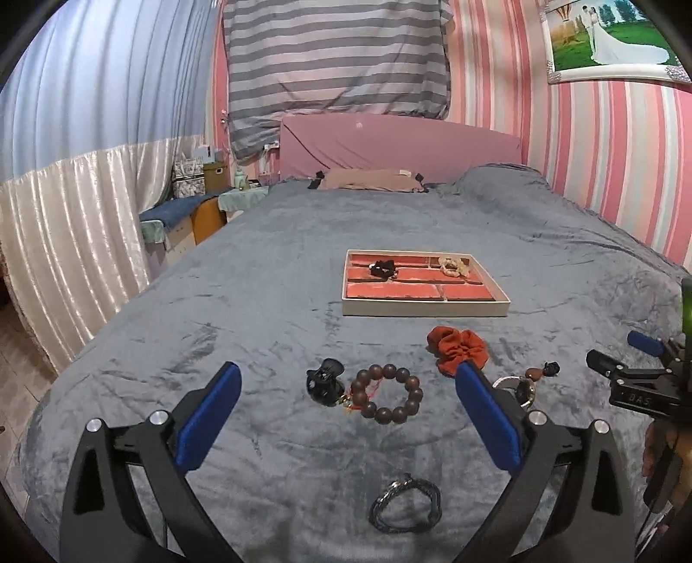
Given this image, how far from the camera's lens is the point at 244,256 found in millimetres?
711

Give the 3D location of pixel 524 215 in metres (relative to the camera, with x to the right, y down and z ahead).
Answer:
(0.809, -0.315, 0.992)

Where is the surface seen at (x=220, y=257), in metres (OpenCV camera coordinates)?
(-0.366, -0.078, 0.708)

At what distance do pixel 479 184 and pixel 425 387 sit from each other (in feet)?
5.323

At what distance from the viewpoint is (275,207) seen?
1.201 meters

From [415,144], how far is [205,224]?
172.0cm

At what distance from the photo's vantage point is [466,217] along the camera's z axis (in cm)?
112.6

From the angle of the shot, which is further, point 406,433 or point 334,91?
point 334,91

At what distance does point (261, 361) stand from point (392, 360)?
0.638ft

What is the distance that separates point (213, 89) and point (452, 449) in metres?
2.700

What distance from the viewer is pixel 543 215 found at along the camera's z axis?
890 millimetres

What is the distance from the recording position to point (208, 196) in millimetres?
1802

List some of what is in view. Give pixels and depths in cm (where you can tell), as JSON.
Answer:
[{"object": "pink headboard", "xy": [398, 143], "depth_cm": 180.3}, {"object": "orange scrunchie", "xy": [459, 349], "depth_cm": 34.9}, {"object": "black scrunchie", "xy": [383, 269], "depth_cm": 63.8}, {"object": "wooden bead bracelet", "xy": [386, 393]}, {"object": "tan pillow", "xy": [368, 180], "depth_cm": 170.4}, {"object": "dark braided bracelet", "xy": [405, 503]}]

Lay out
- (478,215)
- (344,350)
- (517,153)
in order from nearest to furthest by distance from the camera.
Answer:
(344,350) → (478,215) → (517,153)

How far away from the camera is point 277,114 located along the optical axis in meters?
1.767

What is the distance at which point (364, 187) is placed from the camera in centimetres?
163.3

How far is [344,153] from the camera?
185.5 centimetres

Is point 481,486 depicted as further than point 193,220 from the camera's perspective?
No
